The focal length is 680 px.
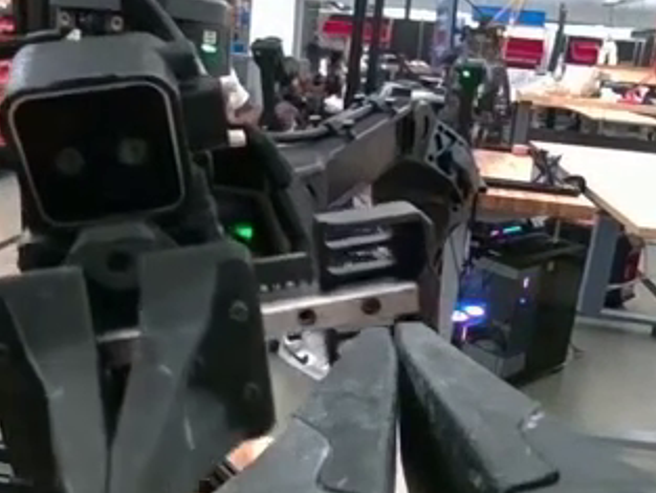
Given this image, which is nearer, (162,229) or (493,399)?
(493,399)

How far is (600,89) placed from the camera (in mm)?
3680

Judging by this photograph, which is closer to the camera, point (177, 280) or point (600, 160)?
point (177, 280)

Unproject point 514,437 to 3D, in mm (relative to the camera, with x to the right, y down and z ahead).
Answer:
(19, 19, 68)

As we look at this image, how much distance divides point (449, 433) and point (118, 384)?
4.81 inches

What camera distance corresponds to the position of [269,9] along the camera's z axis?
14.293ft

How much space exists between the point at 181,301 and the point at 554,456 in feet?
0.396

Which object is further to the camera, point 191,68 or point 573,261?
point 573,261

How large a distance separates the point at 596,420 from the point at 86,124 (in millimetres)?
2234

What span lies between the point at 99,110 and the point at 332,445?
0.475ft

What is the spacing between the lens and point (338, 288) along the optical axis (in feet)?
0.700

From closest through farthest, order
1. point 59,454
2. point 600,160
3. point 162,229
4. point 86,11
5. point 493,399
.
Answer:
point 493,399, point 59,454, point 162,229, point 86,11, point 600,160

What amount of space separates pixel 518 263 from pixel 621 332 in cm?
87.5

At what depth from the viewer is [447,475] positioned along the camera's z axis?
0.257 ft

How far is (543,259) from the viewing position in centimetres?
228.2

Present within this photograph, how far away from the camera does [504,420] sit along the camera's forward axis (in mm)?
72

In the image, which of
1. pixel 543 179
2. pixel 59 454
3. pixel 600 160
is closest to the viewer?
pixel 59 454

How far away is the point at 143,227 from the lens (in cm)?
19.2

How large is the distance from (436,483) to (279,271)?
12.6cm

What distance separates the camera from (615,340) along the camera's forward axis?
2.751 m

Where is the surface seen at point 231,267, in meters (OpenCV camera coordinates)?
(-0.025, 0.005, 0.178)

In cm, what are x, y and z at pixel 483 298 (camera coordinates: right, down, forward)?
(52.5, 17.7, 231.4)

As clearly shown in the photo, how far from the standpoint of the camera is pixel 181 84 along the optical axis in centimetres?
20.3
